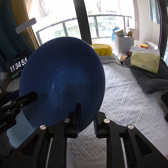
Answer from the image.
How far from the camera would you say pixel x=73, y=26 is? 151.7 centimeters from the camera.
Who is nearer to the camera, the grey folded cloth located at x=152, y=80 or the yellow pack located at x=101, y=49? The grey folded cloth is in front.
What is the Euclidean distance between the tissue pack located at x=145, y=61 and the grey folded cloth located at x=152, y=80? About 7.3 centimeters apart.
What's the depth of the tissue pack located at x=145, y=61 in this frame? 21.2 centimeters from the camera.
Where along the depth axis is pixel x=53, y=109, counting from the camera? It's 16.2 centimeters away.
